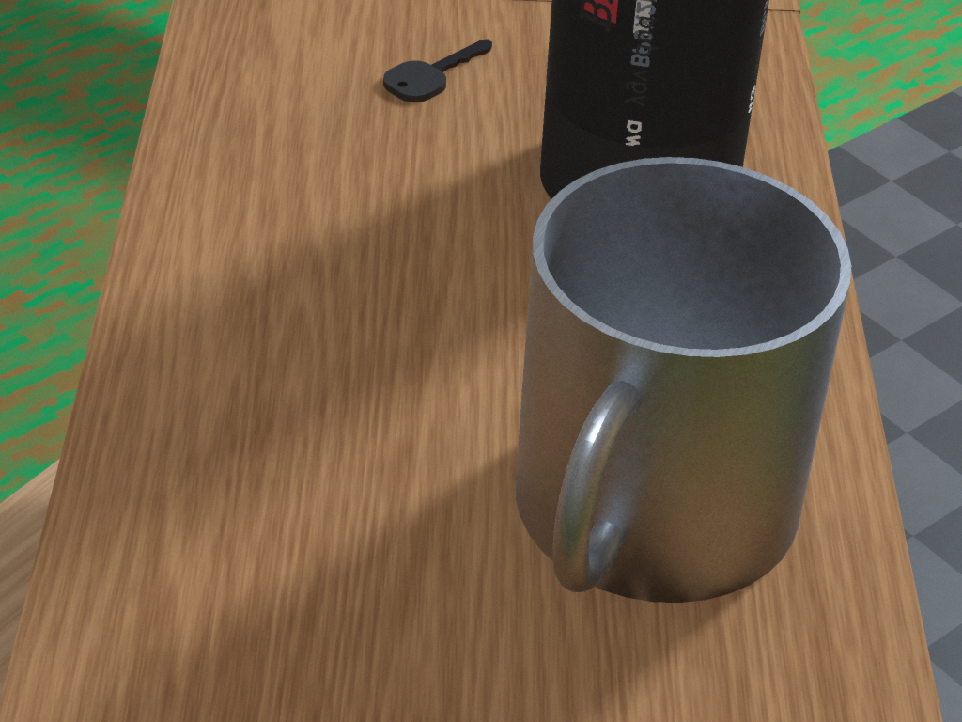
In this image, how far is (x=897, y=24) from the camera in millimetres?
2951

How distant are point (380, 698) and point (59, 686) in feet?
0.30

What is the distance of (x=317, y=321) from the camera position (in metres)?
0.68

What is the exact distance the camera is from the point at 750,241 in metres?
0.59

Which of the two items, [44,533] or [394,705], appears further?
[44,533]

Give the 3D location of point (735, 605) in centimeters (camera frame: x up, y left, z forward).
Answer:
(-7.3, -7.6, 58.5)

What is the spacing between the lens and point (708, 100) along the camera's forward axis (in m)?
0.68

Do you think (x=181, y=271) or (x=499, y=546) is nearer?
(x=499, y=546)

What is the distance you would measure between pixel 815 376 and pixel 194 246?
254mm

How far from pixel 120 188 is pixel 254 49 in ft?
5.97

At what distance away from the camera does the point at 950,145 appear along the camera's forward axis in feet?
4.09

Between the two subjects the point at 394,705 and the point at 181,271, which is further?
the point at 181,271

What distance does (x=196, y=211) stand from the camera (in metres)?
0.72

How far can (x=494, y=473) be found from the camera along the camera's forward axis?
0.62 metres

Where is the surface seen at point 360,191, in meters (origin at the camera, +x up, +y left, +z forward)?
(0.063, 0.045, 0.731)

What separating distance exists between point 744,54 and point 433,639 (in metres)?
0.24

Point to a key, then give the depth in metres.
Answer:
(426, 75), 0.784 metres

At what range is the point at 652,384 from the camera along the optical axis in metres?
0.53
